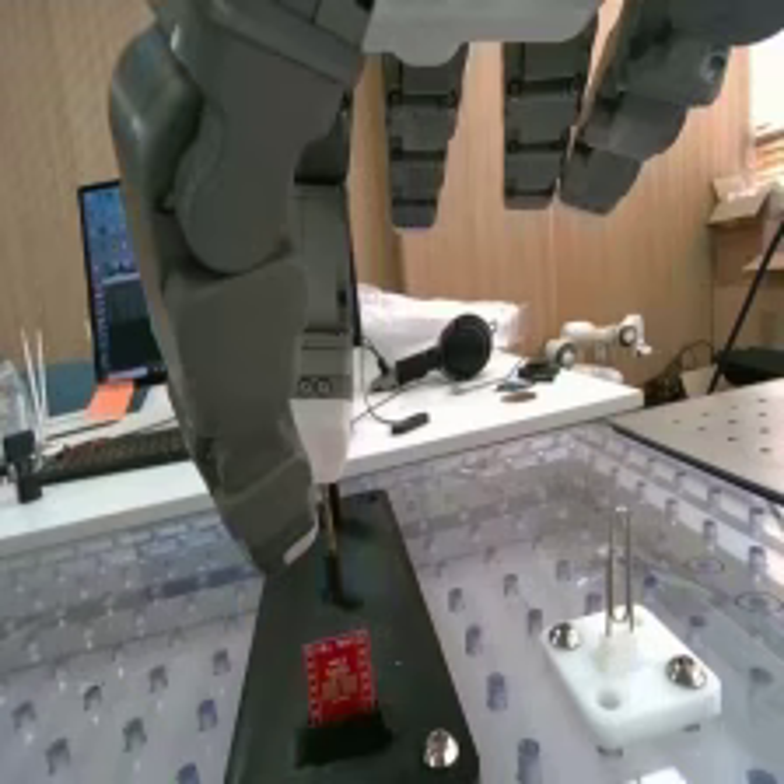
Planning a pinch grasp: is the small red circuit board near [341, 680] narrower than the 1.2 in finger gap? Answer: Yes
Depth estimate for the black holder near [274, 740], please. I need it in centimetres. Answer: 14.3 cm
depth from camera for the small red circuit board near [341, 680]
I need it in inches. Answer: 5.5 in
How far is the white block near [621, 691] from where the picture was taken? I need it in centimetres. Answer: 14.0 cm
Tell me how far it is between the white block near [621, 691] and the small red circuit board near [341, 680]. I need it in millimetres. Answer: 82 mm
